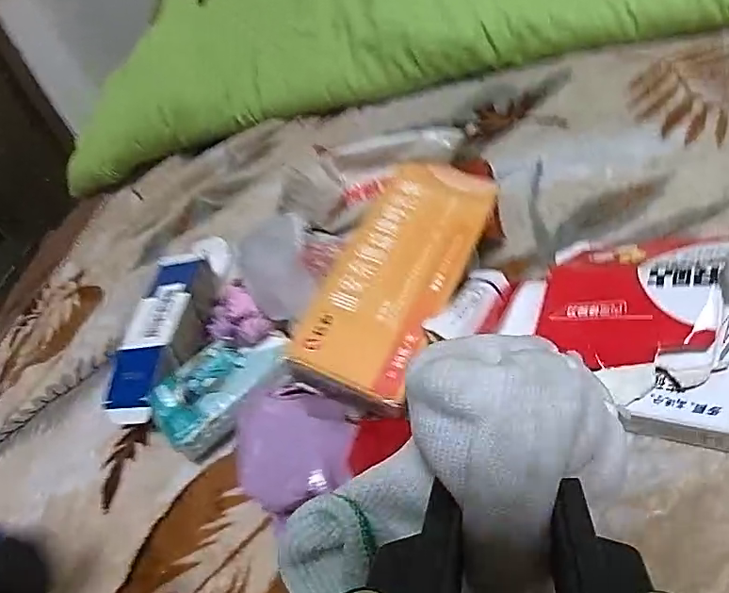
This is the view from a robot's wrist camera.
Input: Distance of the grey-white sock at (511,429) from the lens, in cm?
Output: 10.8cm
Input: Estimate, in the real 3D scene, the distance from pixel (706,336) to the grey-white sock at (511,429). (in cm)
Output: 8.6cm
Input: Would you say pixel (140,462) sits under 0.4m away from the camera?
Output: Yes
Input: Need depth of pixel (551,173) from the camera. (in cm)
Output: 29.2cm
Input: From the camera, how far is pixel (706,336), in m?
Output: 0.150m
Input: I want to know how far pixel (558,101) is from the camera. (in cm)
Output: 35.9cm
